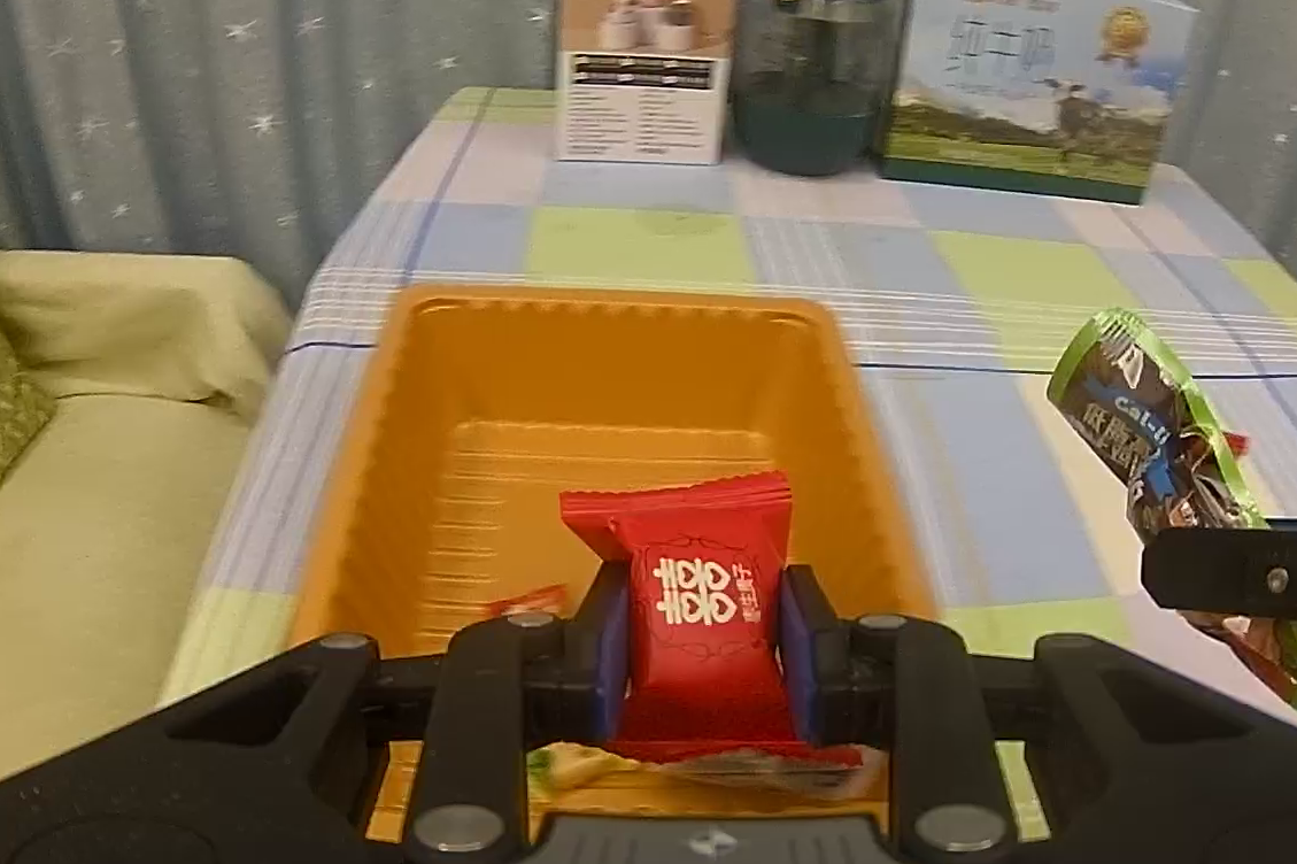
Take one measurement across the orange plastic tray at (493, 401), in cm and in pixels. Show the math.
True span: about 21.4 cm
Opposite edges: (334, 476), (875, 435)
Apparent span = sqrt((875 - 334)^2 + (476 - 435)^2) = 543 px
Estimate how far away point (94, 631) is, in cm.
62.0
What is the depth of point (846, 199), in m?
0.670
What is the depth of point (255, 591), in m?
0.322
